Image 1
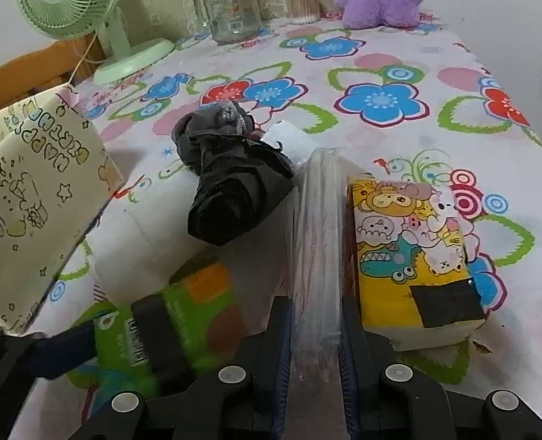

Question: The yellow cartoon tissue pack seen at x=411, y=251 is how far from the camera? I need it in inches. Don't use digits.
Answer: five inches

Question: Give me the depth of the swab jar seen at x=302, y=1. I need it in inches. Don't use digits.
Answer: nineteen inches

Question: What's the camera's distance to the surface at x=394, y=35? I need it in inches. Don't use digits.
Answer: sixteen inches

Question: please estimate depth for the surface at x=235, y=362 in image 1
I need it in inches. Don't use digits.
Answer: three inches

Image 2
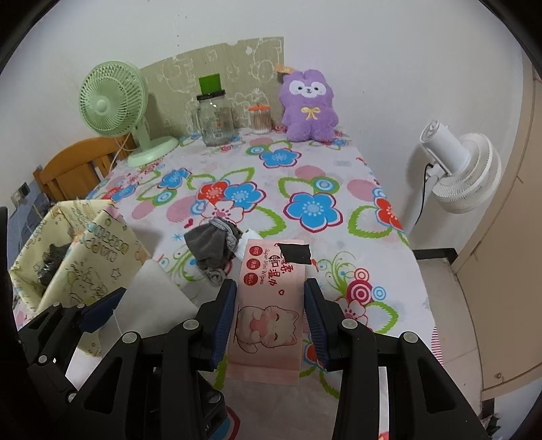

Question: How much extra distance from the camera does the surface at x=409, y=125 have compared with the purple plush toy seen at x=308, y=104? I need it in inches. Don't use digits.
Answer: four inches

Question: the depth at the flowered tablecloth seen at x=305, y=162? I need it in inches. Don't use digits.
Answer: fifteen inches

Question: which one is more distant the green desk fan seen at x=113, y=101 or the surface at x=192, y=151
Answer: the surface at x=192, y=151

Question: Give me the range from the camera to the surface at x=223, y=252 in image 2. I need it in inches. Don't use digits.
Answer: eight inches

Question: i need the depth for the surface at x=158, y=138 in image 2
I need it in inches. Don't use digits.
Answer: twenty-two inches

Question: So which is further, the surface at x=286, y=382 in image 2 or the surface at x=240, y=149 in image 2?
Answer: the surface at x=240, y=149 in image 2

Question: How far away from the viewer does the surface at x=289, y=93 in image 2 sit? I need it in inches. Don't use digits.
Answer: seventeen inches

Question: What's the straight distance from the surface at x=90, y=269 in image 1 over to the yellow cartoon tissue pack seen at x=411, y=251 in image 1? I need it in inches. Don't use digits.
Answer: eight inches

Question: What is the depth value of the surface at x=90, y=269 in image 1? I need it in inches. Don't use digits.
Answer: eight inches

